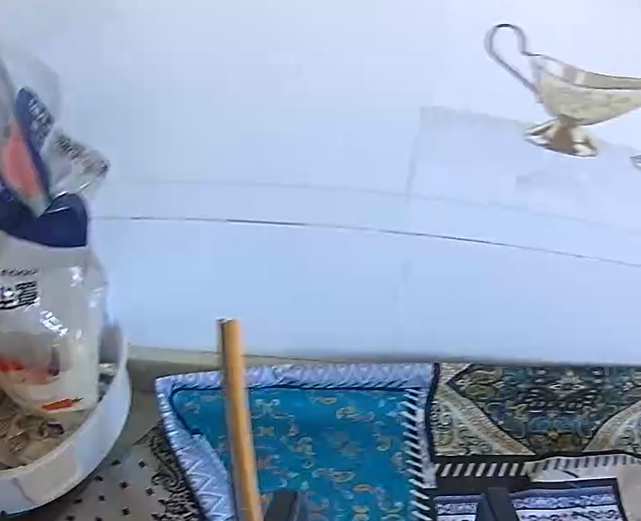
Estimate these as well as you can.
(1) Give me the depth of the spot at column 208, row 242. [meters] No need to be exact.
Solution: 0.39 meters
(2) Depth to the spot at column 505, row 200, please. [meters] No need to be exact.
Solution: 0.36 meters
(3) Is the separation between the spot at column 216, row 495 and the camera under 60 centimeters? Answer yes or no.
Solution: Yes
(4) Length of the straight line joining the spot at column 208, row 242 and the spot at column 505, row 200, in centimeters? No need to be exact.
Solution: 22 centimeters
